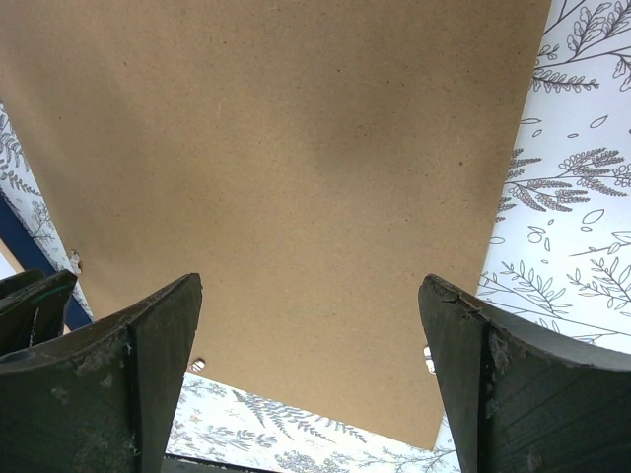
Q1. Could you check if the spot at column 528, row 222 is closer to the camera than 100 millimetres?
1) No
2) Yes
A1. 1

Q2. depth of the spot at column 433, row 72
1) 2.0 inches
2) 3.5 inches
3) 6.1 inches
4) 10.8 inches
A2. 3

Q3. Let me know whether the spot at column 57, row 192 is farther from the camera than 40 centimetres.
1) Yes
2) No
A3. 2

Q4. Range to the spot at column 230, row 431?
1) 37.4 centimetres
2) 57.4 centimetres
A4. 1

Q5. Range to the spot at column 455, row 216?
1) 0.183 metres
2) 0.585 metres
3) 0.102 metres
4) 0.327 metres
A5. 1

